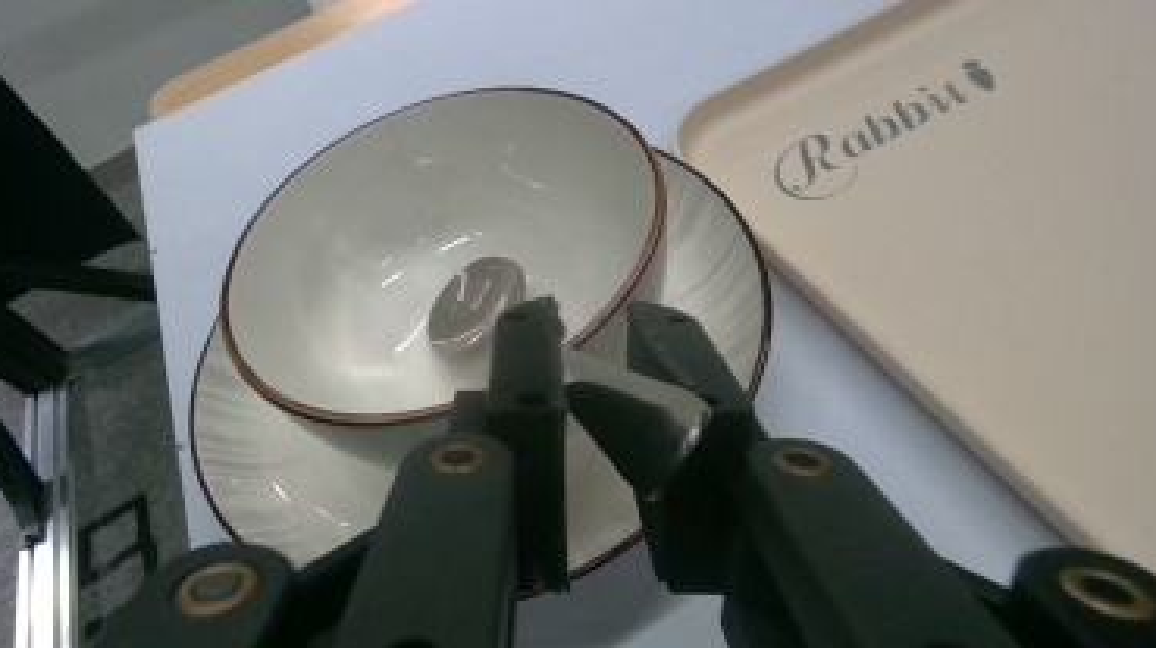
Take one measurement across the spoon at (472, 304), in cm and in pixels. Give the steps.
Physical span: about 3.5 cm
Opposite edges: (434, 346), (513, 260)
Apparent span = sqrt((513 - 434)^2 + (346 - 260)^2) = 117 px
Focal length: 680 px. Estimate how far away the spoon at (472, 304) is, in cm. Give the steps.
Distance from the camera = focal length * physical span / apparent span = 680 * 3.5 / 117 = 20.3 cm
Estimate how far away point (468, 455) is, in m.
0.079
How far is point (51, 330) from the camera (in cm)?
142.1
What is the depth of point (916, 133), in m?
0.254
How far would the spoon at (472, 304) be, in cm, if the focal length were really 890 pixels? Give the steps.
Distance from the camera = focal length * physical span / apparent span = 890 * 3.5 / 117 = 26.6 cm
